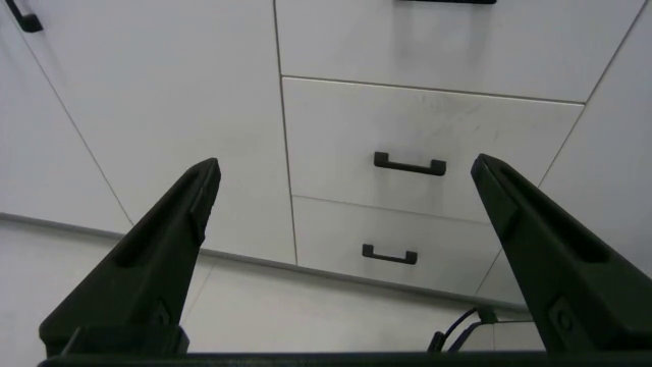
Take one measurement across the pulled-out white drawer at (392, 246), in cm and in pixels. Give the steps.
Actual span ≈ 34.5 cm
Opposite edges: (295, 232), (491, 262)
Apparent span = √((491 - 295)² + (262 - 232)²) = 198 px
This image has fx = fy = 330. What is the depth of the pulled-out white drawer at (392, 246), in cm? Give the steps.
Depth = focal length × actual span / apparent span = 330 × 34.5 / 198 = 57.5 cm
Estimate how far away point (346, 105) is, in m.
0.431
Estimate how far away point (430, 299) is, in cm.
73.1
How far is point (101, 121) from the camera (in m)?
0.532
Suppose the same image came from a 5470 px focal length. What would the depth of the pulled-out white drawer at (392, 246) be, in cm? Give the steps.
Depth = focal length × actual span / apparent span = 5470 × 34.5 / 198 = 953.1 cm
